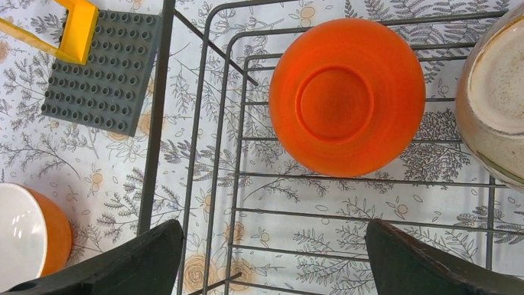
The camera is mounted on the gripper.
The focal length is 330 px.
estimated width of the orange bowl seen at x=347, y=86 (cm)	10.0
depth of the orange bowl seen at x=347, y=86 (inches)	7.6
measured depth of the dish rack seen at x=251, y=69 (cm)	28.3
